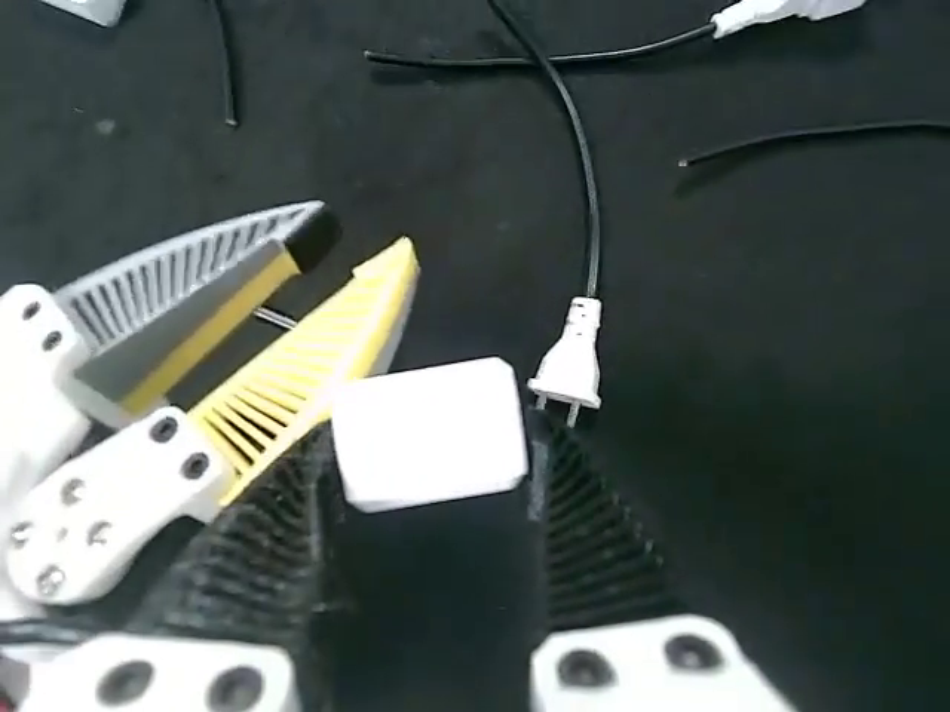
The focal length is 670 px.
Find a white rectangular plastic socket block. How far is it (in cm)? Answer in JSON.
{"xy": [431, 423], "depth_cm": 12.3}
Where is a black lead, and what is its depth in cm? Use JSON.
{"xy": [572, 356], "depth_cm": 23.9}
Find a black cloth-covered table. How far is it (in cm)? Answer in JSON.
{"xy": [802, 445], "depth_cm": 24.6}
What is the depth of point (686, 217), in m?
0.255
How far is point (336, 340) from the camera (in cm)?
16.7
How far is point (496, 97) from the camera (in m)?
0.263
